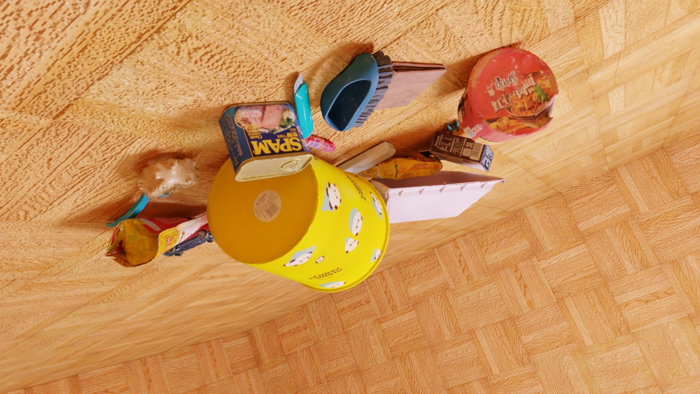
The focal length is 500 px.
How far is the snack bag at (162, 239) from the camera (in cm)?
84.7
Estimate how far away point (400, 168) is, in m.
0.990
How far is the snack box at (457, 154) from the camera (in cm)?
101.9
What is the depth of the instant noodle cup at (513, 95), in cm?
78.3
